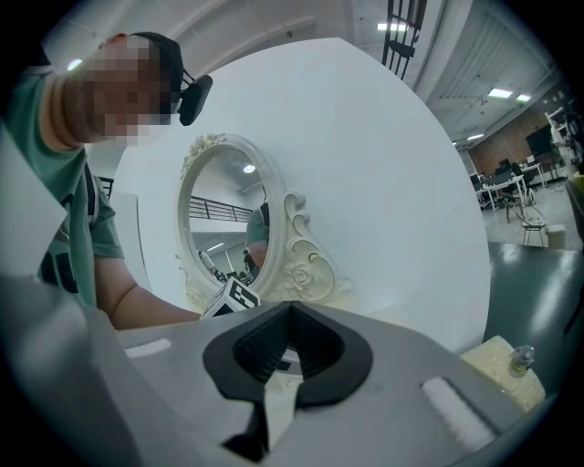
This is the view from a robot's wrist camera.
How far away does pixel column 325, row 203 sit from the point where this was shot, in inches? 14.7
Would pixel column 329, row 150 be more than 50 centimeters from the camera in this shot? nope
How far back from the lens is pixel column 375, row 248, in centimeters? 34.6
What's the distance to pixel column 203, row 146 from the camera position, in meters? 0.432
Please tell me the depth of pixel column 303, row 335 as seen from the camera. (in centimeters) 8.4
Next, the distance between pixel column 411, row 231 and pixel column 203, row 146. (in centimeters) 77.0
